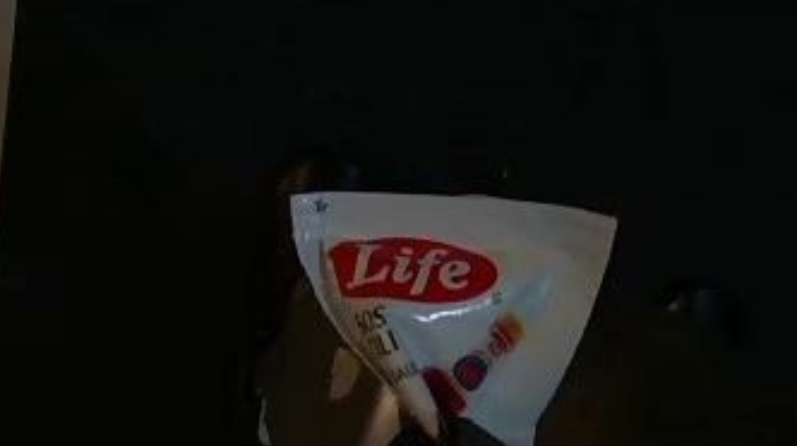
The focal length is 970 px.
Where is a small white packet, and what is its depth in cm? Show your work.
Location: (459, 296)
Edges: (297, 253), (576, 344)
Span in pixels = √((576 − 297)² + (344 − 253)²) = 293 px
Physical span ≈ 3.8 cm
Distance = focal length × physical span / span in pixels = 970 × 3.8 / 293 = 12.6 cm
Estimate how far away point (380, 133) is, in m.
0.57
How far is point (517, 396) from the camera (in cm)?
11.8
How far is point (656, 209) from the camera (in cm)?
60.3
